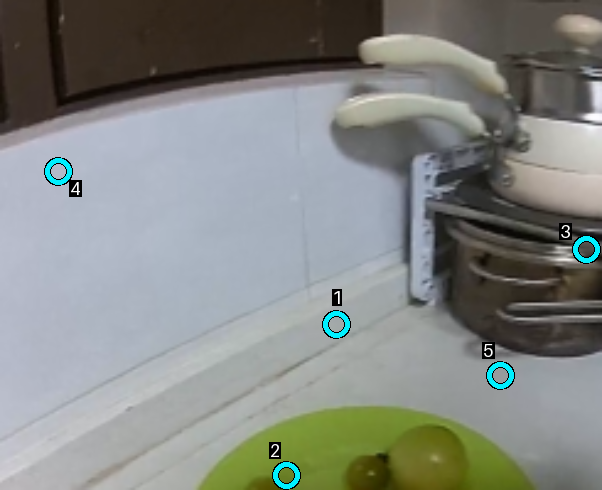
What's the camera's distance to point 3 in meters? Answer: 0.409
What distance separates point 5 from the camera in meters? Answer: 0.441
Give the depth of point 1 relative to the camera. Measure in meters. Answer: 0.513
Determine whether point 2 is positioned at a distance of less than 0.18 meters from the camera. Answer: Nope
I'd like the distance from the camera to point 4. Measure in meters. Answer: 0.330
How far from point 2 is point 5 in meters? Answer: 0.221
